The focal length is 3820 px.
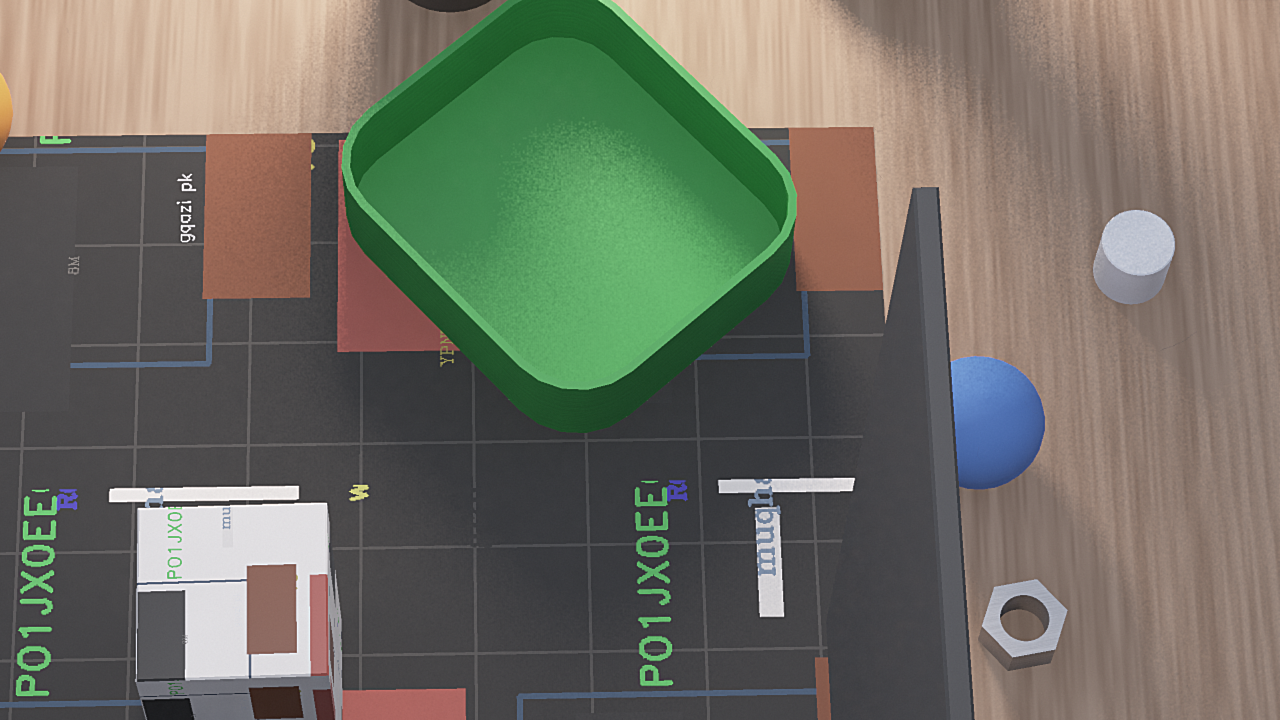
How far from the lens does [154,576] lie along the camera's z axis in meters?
1.476

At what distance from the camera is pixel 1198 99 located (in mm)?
1725

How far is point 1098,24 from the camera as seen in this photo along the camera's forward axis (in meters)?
1.740

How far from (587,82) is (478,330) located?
0.503 feet

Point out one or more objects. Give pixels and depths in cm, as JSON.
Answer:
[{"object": "ball", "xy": [994, 421], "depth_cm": 159.5}, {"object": "nut", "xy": [1030, 602], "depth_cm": 160.9}]

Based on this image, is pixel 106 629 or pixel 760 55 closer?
pixel 106 629

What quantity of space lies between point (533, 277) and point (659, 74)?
10.7 cm

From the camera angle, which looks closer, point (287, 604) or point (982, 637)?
point (287, 604)

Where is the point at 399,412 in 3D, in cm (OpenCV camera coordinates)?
(-10.4, 2.3, 164.9)

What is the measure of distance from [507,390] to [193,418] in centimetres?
13.6

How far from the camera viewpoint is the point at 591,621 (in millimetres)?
1611

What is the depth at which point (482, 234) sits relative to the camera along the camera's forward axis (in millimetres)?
1683

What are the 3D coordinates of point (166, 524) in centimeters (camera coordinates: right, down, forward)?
(-18.4, 6.4, 148.5)

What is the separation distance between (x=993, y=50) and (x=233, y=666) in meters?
0.490

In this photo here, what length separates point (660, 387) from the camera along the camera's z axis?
65.16 inches

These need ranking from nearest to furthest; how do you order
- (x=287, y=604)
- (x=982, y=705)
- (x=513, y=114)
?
(x=287, y=604), (x=982, y=705), (x=513, y=114)

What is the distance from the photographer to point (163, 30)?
1.725m

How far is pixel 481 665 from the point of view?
1601 millimetres
